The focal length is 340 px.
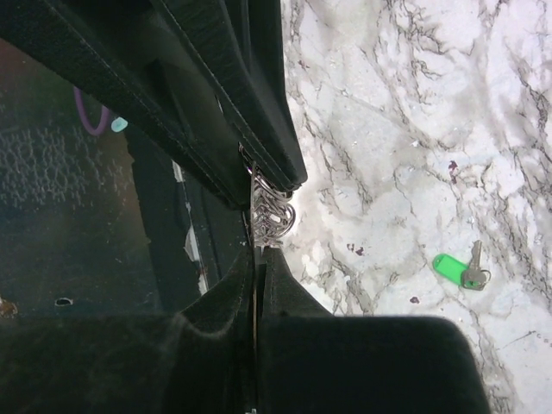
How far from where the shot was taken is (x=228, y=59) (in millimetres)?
76

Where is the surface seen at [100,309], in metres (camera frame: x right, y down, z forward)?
(-0.229, 0.128, 0.430)

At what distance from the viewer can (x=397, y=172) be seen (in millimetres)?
371

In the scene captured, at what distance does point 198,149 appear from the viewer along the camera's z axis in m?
0.096

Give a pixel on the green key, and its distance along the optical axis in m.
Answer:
[448,266], 0.364 m

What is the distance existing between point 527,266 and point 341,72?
0.947 feet

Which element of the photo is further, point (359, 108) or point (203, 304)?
point (359, 108)

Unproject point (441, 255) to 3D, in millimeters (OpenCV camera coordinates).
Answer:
(176, 50, 365)

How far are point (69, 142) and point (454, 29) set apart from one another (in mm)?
477

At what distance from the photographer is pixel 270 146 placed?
93 millimetres

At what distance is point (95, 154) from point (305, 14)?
309mm

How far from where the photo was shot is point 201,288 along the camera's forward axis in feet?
1.341

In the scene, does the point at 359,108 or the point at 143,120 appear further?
the point at 359,108

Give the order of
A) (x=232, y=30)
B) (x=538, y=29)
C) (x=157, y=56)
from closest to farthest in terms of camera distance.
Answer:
(x=232, y=30) → (x=157, y=56) → (x=538, y=29)

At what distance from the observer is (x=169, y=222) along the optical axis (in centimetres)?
41.3

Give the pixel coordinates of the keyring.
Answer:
[275,215]

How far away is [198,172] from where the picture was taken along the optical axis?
0.324 feet

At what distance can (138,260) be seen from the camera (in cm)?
42.1
